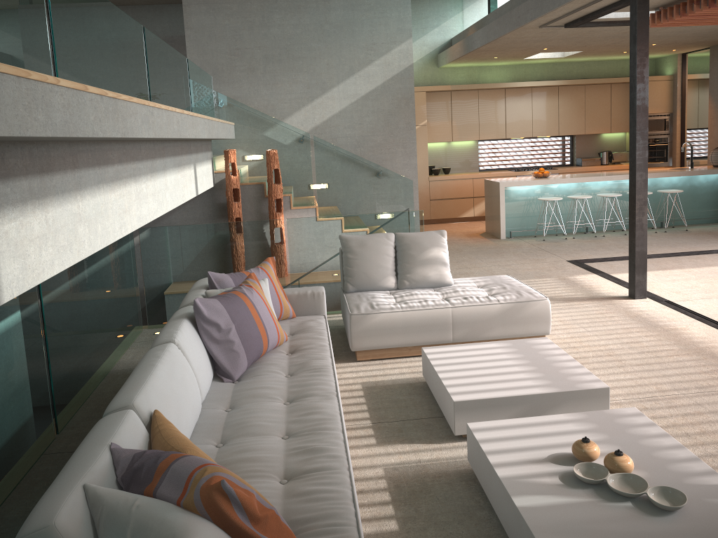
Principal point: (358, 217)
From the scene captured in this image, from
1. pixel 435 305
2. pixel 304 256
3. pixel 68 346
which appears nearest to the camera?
pixel 68 346

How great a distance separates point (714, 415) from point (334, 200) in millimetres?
5250

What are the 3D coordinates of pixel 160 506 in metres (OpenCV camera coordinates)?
(-0.55, 0.81, 1.73)

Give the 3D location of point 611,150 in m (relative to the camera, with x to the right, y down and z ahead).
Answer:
(5.11, -1.35, 12.52)

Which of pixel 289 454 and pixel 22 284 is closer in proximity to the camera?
pixel 22 284

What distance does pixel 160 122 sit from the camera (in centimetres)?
356

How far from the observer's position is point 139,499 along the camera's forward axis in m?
1.76

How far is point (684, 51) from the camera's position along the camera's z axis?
37.1ft

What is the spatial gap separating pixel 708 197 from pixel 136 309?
9.06 metres

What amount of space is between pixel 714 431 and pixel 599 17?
16.2 feet

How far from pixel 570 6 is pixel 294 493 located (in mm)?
5790

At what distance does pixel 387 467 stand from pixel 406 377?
121cm

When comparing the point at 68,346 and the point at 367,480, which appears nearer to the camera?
the point at 367,480

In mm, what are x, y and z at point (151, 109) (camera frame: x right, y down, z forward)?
(-1127, -583, 3358)

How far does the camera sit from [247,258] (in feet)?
19.5

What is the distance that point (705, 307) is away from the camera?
18.9ft

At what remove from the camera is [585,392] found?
3.49 metres

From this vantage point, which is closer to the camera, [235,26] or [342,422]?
[342,422]

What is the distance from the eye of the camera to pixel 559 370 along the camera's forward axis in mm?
3764

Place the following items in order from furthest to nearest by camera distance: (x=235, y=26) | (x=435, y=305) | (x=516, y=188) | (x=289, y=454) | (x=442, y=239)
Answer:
(x=516, y=188), (x=235, y=26), (x=442, y=239), (x=435, y=305), (x=289, y=454)

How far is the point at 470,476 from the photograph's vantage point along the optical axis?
312 cm

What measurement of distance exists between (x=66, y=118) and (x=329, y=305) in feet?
13.8

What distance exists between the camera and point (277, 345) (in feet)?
13.0
